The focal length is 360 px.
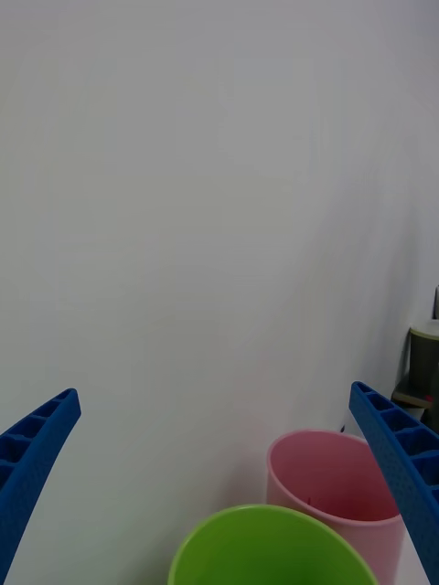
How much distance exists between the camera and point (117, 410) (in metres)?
0.33

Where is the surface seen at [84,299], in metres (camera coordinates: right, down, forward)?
(-0.106, 0.004, 0.286)

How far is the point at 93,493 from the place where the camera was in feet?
1.05

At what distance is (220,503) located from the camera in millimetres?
499

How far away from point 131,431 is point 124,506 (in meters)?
0.08

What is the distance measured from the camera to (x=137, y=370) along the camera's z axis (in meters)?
0.34

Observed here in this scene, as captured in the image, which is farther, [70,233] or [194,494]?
[194,494]

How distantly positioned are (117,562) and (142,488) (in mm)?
73

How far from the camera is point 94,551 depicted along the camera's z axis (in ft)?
1.09

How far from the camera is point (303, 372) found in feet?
2.15

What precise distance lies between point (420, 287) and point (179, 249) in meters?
1.39

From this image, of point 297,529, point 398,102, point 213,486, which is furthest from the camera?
point 398,102

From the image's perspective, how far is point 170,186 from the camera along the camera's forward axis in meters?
0.34

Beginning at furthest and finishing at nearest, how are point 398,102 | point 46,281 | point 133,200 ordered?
point 398,102, point 133,200, point 46,281

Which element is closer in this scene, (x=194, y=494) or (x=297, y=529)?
(x=297, y=529)

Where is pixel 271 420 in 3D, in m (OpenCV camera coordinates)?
(0.086, 0.204, 0.584)

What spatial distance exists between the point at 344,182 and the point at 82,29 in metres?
0.53

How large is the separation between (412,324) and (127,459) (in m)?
1.42

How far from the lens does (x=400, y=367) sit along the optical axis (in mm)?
1423

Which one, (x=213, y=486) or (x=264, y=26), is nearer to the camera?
(x=264, y=26)

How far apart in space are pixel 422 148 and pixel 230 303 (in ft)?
3.21

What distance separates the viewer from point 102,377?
312 mm

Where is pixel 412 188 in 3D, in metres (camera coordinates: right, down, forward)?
(0.575, -0.314, 1.059)
